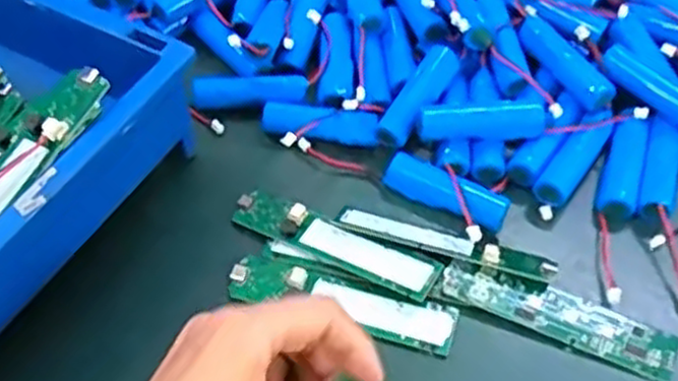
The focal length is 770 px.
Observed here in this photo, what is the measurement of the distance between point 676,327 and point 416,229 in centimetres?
13.7

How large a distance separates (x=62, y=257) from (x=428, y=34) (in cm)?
24.5

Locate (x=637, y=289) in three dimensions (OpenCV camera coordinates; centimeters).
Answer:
(15.2, 5.0, 39.7)

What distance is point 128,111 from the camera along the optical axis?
361mm

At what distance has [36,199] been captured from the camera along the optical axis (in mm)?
329

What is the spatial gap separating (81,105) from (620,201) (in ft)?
0.902

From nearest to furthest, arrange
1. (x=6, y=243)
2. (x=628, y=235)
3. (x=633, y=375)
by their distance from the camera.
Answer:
(x=6, y=243), (x=633, y=375), (x=628, y=235)

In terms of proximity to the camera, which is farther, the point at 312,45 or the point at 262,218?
the point at 312,45

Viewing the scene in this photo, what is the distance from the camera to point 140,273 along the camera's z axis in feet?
1.364

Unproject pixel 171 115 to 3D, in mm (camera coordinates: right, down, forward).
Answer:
(-86, -39, 395)

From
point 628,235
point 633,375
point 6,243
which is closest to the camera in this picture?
point 6,243

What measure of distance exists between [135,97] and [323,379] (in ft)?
0.520

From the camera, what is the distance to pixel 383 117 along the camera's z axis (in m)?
0.436

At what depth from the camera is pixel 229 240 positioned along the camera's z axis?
1.386 feet

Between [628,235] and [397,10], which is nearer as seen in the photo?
[628,235]

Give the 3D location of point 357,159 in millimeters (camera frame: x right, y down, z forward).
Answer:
(10, -18, 450)

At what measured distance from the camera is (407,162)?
431 millimetres

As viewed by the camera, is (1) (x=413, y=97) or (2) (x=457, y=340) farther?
(1) (x=413, y=97)

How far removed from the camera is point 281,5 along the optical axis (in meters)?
0.501

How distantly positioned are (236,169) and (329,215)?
6.9cm

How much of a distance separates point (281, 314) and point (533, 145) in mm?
192

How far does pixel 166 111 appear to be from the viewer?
38.7 centimetres

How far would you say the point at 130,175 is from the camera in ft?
1.280
